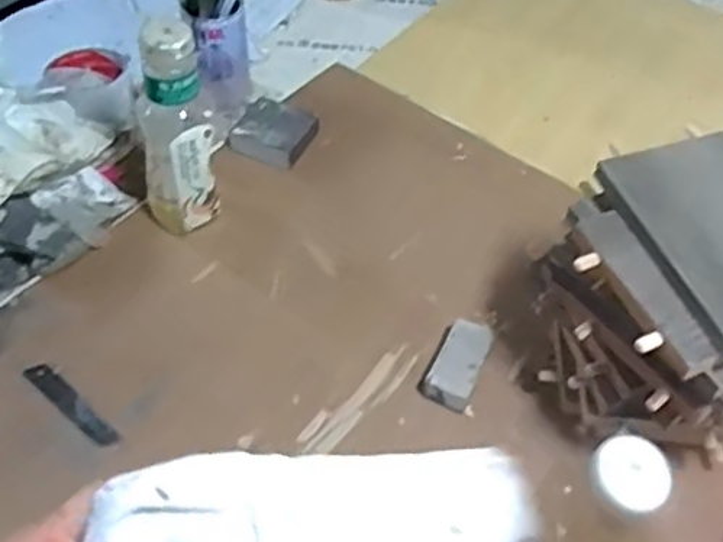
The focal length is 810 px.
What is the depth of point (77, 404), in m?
0.607
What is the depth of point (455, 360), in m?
0.635
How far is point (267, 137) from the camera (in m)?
0.804
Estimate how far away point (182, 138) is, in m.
0.653
